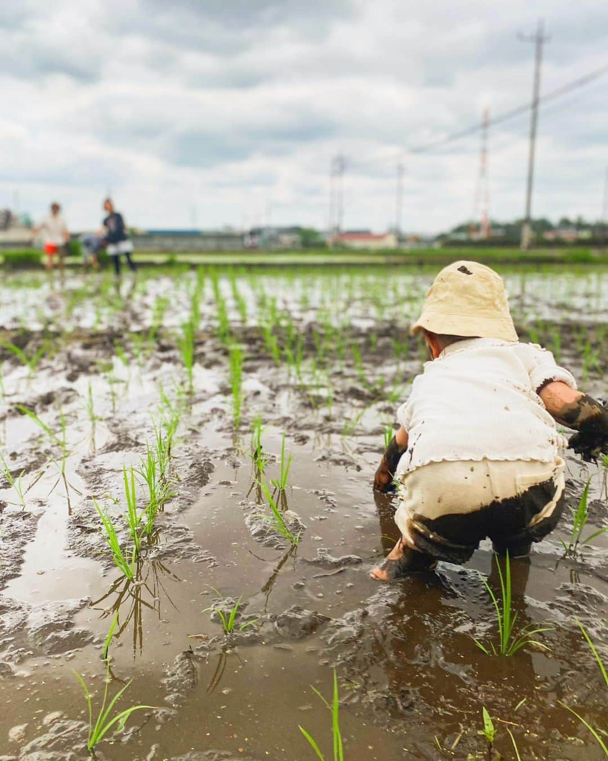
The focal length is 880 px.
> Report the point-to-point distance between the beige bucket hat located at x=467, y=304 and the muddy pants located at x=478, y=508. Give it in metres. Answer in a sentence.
Taking depth into account, the beige bucket hat located at x=467, y=304 and the muddy pants located at x=478, y=508 are 0.40 meters apart.
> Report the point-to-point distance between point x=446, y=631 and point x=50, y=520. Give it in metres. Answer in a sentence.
Taking depth into account, point x=446, y=631 and point x=50, y=520 are 0.87 meters apart.
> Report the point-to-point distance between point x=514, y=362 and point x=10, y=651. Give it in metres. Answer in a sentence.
Taking depth into account, point x=514, y=362 and point x=10, y=651 are 1.02 meters apart.
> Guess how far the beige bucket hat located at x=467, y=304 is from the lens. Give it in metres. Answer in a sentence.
Measured from the camera, the beige bucket hat located at x=467, y=304 is 1.69 meters away.
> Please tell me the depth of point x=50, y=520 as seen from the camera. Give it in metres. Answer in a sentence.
The z-distance from the camera to point x=50, y=520 is 1.86 meters.
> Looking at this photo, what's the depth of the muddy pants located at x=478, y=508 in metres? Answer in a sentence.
Measured from the camera, the muddy pants located at x=478, y=508 are 1.55 meters away.
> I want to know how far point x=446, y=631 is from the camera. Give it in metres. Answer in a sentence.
The image puts point x=446, y=631 at a depth of 1.50 meters.
